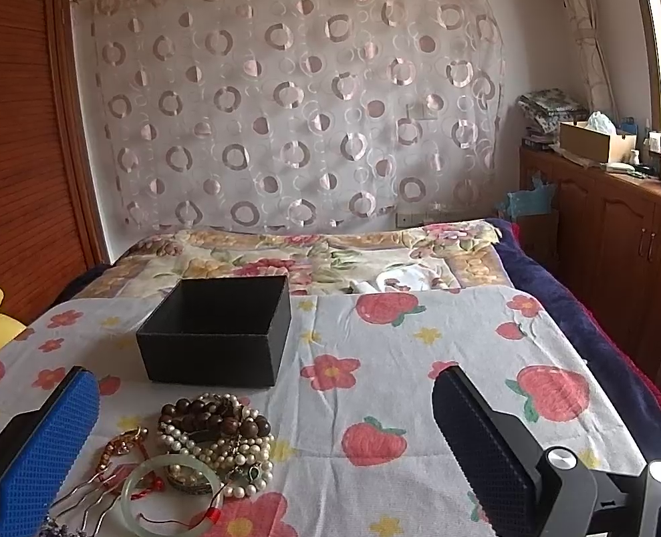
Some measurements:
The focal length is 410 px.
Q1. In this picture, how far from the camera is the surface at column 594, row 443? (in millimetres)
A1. Around 255 mm.

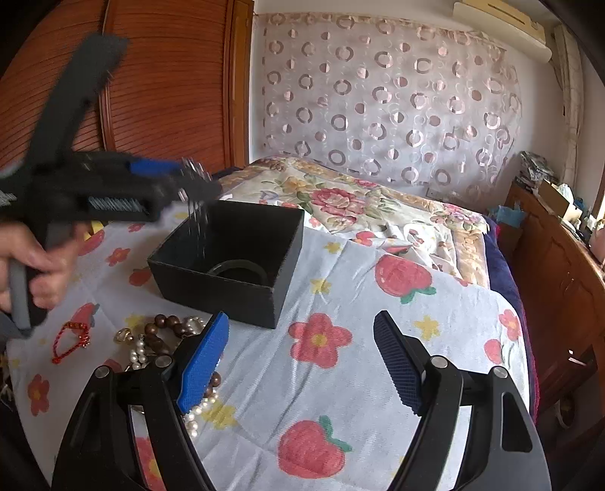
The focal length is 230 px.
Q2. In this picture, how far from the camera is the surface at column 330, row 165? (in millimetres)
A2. Around 1990 mm.

